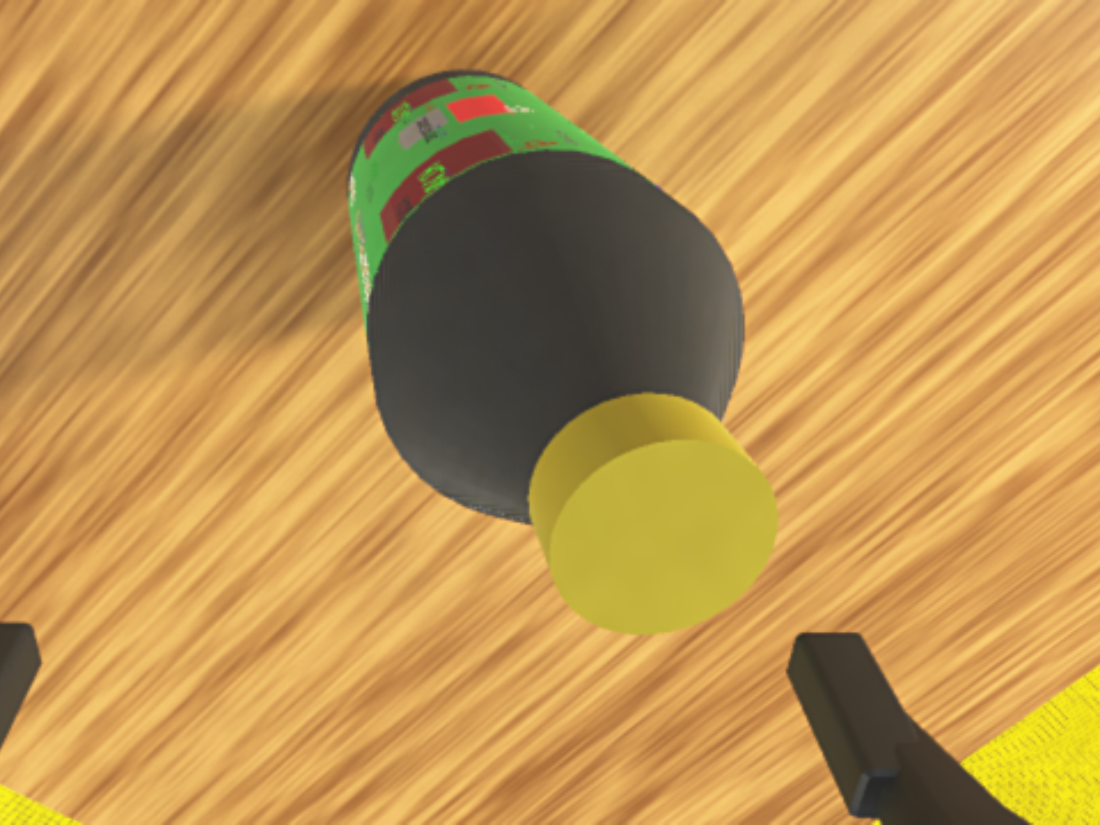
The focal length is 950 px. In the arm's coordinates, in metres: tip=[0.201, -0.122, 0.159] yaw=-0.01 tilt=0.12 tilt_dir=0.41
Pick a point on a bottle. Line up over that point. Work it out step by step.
Bottle: at (558, 349)
Where the gripper would land: (380, 407)
Gap right in the image ≈ 0.024 m
Gap up in the image ≈ 0.023 m
Image right, in the arm's axes = (cos(yaw), sin(yaw)) = (cos(-0.01), sin(-0.01)) = (1.000, -0.010)
Image up, in the arm's axes = (-sin(yaw), cos(yaw)) = (0.010, 1.000)
Move = gap right * image right + gap up * image up = 0.024 * (1.000, -0.010) + 0.023 * (0.010, 1.000) = (0.024, 0.023) m
Goal = tip + move = (0.201, -0.122) + (0.024, 0.023) = (0.225, -0.099) m
Distance to move = sqrt(0.024^2 + 0.023^2) = 0.033 m
Already lined up (within 0.02 m)? 0.033 >= 0.02, so no
